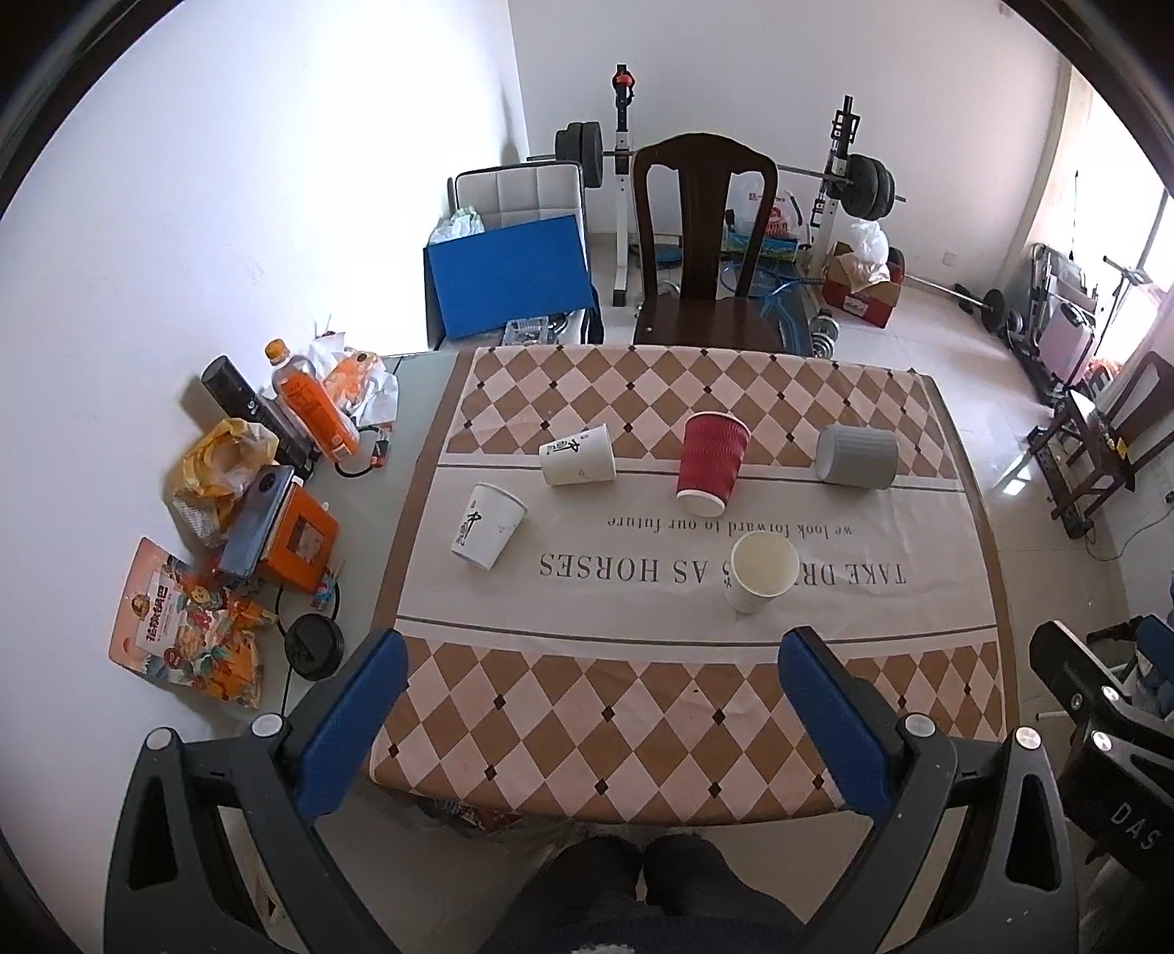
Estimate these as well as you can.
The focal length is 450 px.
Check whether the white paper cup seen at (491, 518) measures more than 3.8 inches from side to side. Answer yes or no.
no

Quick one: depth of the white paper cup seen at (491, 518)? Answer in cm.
That's 52.3 centimeters.

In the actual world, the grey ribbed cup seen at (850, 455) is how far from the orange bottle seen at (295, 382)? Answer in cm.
I'd say 75.1 centimeters.

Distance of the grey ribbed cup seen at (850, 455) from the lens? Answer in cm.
Estimated at 52.2 centimeters.

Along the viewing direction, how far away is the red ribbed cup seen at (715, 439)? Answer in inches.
Maybe 21.2 inches.

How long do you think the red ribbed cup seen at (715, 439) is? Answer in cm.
Probably 13.2 centimeters.

